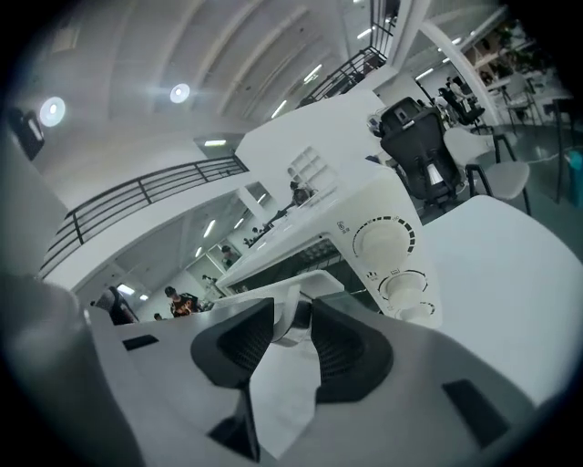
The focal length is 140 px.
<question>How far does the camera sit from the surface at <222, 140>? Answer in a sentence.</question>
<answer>Its depth is about 4.05 m.</answer>
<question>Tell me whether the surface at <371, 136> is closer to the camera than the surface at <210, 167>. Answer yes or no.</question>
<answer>Yes</answer>
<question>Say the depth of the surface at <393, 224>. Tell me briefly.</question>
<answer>Maybe 0.09 m.</answer>
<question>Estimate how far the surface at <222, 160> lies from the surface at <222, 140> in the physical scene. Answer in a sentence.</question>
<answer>That's roughly 1.35 m.</answer>
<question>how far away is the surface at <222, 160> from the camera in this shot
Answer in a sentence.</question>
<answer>That's 3.54 m.</answer>
